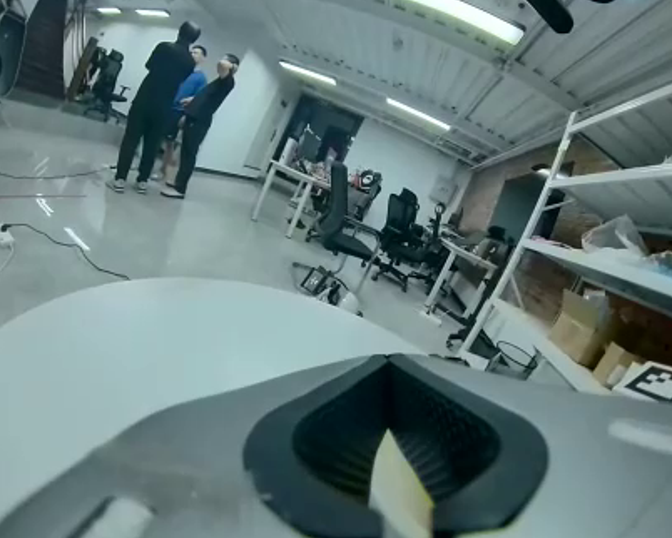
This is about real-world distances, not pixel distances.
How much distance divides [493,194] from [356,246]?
2758 millimetres

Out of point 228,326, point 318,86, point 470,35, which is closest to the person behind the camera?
point 228,326

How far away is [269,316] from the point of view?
1.004 ft

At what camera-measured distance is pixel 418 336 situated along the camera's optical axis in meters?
1.893

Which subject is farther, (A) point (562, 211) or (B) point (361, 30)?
(B) point (361, 30)

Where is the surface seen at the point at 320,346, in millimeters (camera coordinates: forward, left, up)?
(292, 19, -89)

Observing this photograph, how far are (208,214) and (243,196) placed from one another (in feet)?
4.903

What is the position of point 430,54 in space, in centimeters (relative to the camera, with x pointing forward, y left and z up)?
(227.8, -109.7, 264.3)

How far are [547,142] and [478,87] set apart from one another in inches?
45.95

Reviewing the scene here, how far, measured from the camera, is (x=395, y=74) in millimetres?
3133

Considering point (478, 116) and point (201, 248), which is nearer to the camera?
point (201, 248)

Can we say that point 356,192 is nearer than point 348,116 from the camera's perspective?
Yes

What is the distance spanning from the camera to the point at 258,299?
32.6 centimetres

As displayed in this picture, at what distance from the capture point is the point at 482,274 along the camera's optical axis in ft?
9.340

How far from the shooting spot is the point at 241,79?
3.550 m

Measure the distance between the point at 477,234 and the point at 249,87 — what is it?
4.505 metres

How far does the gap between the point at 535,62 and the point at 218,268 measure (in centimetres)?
337.5

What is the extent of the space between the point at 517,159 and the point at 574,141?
45.25 inches

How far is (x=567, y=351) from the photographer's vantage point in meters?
0.780

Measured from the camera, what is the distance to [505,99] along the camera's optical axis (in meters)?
2.323

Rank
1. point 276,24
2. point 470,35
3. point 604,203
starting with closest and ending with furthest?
point 604,203
point 470,35
point 276,24

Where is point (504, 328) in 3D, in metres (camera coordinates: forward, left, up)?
(2.049, -1.534, -0.608)

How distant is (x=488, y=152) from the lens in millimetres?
3543
